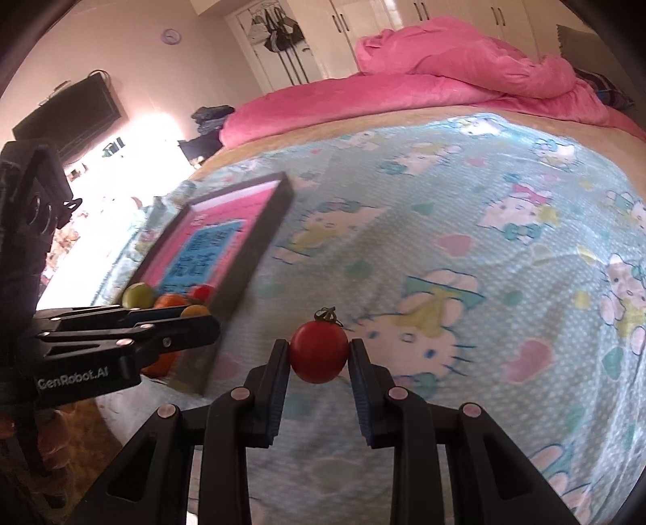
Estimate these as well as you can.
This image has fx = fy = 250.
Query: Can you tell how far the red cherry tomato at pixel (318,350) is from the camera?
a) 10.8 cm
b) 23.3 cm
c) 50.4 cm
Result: a
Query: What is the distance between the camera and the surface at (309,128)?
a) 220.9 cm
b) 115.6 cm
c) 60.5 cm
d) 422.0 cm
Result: c
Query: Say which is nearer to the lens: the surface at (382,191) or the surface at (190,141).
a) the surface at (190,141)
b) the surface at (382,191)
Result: b
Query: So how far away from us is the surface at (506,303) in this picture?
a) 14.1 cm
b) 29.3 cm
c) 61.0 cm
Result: a
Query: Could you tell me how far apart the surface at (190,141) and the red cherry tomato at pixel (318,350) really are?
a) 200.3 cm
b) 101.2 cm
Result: a
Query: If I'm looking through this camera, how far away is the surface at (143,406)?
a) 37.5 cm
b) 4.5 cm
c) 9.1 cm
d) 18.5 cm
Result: d
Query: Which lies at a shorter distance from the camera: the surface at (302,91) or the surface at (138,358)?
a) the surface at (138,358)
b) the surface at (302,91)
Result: a
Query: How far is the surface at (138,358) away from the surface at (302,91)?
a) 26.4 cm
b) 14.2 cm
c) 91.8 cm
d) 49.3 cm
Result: c
